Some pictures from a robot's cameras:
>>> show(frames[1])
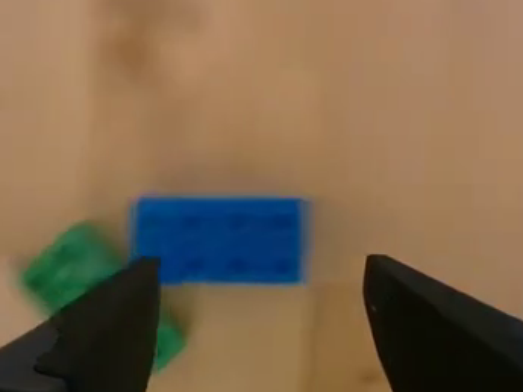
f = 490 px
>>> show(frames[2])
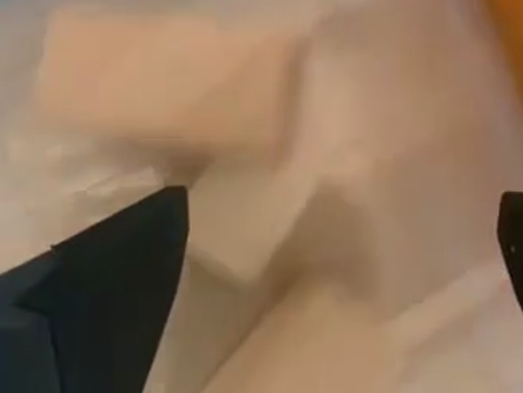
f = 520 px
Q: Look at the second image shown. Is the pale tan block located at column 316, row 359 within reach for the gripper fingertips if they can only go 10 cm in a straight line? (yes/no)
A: Yes
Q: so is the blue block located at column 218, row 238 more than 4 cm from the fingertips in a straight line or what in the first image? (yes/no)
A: Yes
